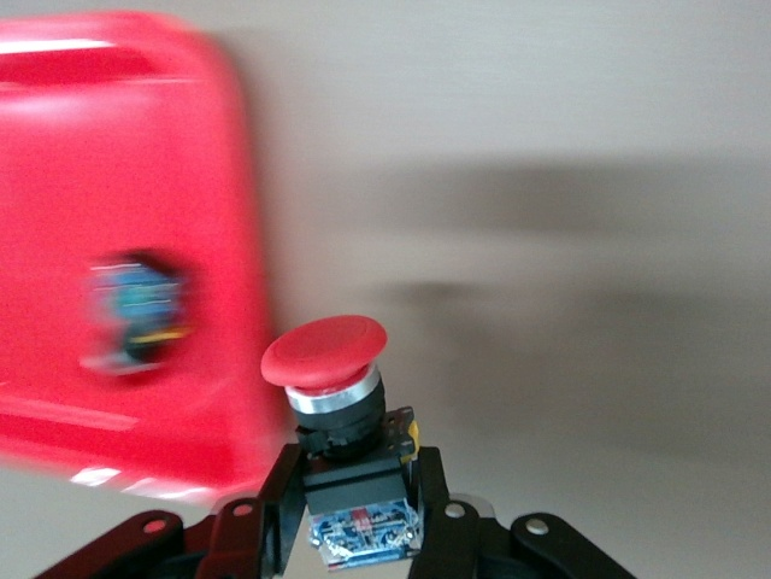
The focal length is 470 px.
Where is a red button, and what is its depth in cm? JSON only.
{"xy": [325, 352], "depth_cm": 14.4}
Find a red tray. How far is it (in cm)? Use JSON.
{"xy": [124, 156], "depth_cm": 24.7}
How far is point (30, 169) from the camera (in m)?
0.265
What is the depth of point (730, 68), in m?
0.171
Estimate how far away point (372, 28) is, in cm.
19.7
